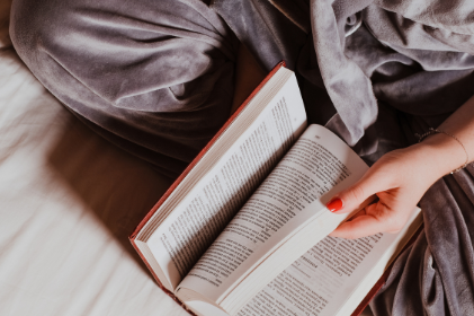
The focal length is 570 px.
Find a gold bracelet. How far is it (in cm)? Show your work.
Position in the image: (450, 135)
Opposite edges: (427, 131), (468, 161)
Apparent size = √((468 − 427)² + (161 − 131)²) = 51 px
True size ≈ 5.4 cm
Depth = focal length × true size ÷ apparent size = 570 × 5.4 ÷ 51 = 60.4 cm
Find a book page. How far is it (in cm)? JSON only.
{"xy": [302, 299], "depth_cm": 53.3}
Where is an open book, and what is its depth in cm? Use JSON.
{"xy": [268, 234], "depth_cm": 50.5}
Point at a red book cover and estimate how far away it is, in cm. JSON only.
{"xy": [179, 301], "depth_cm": 58.3}
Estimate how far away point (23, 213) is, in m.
0.588
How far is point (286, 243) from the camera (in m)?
0.497
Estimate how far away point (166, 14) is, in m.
0.550
